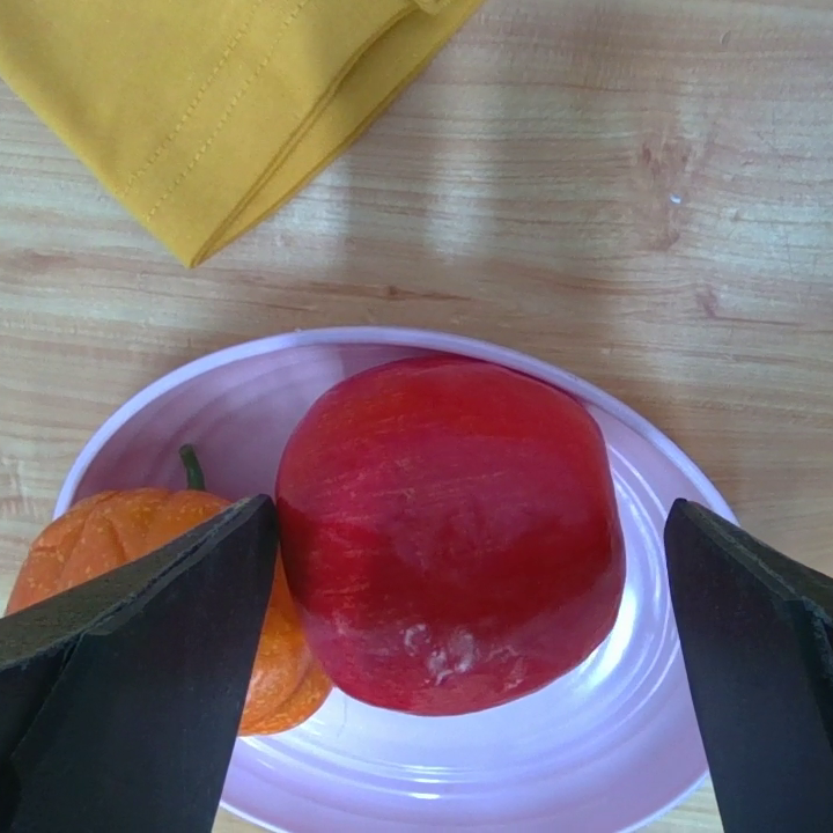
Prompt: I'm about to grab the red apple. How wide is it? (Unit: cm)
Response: 6.7 cm

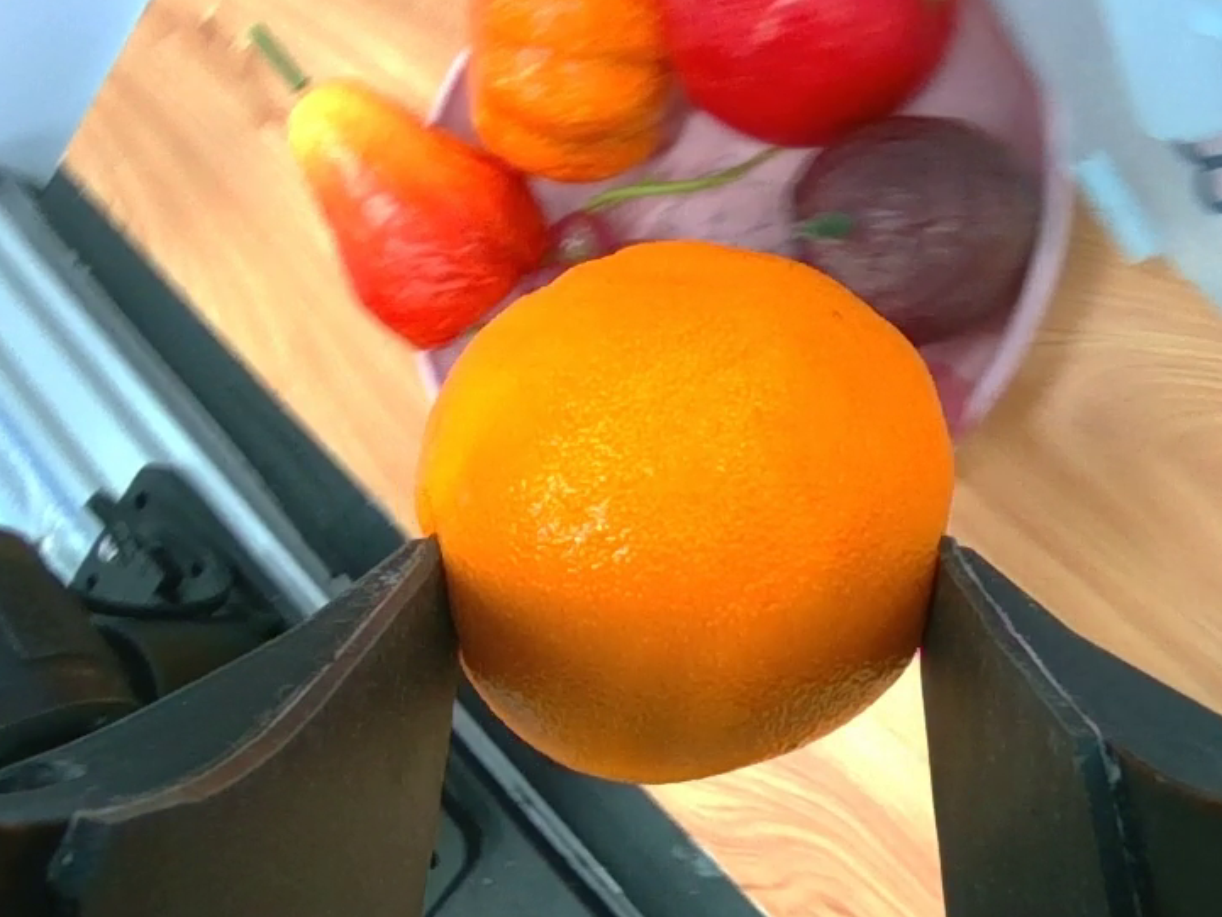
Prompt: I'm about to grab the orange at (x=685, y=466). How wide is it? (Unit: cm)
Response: 6.4 cm

